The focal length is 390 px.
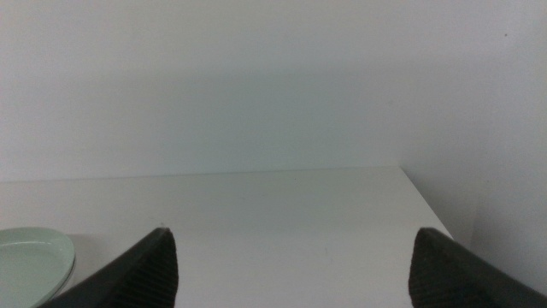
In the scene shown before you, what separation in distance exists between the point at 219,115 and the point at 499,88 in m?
0.455

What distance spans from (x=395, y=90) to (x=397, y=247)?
276 mm

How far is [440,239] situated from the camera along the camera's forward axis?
0.106 m

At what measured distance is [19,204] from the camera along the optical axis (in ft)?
1.838

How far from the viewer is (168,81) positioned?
61.3cm

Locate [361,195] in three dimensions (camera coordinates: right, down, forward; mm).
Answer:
(132, 63, 582)

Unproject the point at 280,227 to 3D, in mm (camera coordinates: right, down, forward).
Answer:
(9, 97, 507)

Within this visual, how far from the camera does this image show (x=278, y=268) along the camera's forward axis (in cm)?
43.0

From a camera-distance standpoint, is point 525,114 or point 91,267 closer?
point 91,267

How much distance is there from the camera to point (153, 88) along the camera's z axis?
61.5 cm

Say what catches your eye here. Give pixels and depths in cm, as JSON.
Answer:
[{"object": "green bowl", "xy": [29, 261], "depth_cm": 42.8}]

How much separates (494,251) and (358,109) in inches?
13.26

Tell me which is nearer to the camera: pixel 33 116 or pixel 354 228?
pixel 354 228

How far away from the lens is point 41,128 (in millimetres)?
637

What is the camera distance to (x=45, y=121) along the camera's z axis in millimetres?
633

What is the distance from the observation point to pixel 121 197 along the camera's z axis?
0.580 m

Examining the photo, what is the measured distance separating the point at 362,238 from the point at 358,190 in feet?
0.421

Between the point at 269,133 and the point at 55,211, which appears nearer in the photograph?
the point at 55,211
